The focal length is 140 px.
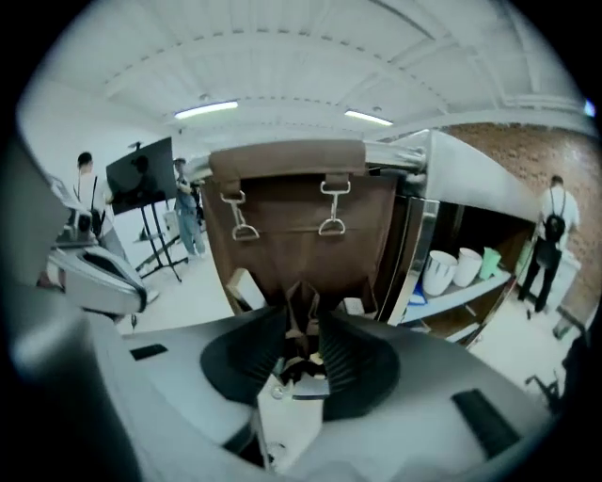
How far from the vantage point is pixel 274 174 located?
0.122m

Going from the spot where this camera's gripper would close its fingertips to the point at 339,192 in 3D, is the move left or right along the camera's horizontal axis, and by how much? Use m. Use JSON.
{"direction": "right", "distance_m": 0.043}

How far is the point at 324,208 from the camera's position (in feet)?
0.493

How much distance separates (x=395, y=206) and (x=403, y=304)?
0.496 feet

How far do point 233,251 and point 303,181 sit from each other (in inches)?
5.14

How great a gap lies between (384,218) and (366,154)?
0.087m

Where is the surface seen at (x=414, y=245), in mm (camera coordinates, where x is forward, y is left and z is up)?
(151, -141, -7)

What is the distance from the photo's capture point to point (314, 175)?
0.135m

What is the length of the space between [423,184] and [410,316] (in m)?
0.268

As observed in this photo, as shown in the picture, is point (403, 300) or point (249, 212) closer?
point (249, 212)

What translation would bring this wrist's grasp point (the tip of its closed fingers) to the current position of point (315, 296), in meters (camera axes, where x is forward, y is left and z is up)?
(0.080, -0.025, -0.025)

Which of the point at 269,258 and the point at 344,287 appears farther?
the point at 344,287

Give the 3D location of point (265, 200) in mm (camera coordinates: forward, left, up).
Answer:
(145, 39, 41)

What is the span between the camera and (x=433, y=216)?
13.2 centimetres

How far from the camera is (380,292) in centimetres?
21.0

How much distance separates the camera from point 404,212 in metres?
0.159

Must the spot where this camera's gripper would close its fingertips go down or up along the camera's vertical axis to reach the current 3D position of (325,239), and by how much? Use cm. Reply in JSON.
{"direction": "up", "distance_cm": 5.3}

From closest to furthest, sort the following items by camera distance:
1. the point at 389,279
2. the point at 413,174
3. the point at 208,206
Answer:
the point at 413,174, the point at 208,206, the point at 389,279

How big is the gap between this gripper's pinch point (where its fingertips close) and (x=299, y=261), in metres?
0.086

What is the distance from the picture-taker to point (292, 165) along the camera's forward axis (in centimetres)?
12.0

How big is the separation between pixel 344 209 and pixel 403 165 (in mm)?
82

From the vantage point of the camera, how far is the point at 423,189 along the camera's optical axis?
12.5cm

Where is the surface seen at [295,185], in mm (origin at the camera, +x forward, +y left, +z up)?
(139, 7, 55)

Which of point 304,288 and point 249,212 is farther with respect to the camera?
point 304,288

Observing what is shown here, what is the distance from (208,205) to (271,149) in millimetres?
115

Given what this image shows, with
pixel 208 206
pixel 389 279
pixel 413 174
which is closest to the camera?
pixel 413 174

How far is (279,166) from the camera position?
0.120 meters
